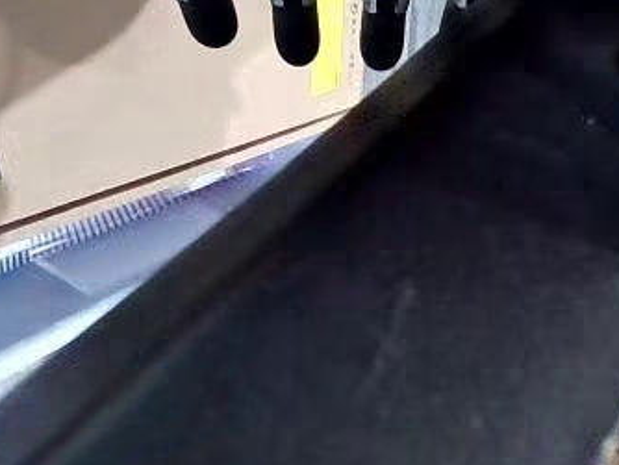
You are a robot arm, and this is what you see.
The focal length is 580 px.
**I'd like to know how much farther the spot at pixel <193, 6> is than the spot at pixel <132, 460> from where the camera is.
A) 8.0 cm
B) 4.5 cm
C) 2.5 cm
D) 14.1 cm**
A

**Measure the straight-line distance from the spot at pixel <408, 286> to the spot at pixel <193, 6>.
A) 6.0 cm
B) 3.4 cm
C) 10.4 cm**
C

**What's the camera depth reading for the spot at pixel <295, 436>?
A) 11.9 cm
B) 7.0 cm
C) 4.2 cm**
B

**So is the spot at pixel <62, 447> further from the camera than 3 cm, would you say?
A) Yes
B) No**
A

**Check whether the distance from the camera to the spot at pixel <568, 399> is below 4 cm.
A) No
B) Yes**
A

**Please tell me the depth of the spot at pixel <408, 286> as seen from the camera.
A) 3.9 cm
B) 2.7 cm
C) 5.5 cm
D) 7.9 cm**
D

**How far does the camera sit from the spot at pixel <338, 375>?
A) 7.4 cm
B) 1.6 cm
C) 15.8 cm
D) 3.4 cm**
A

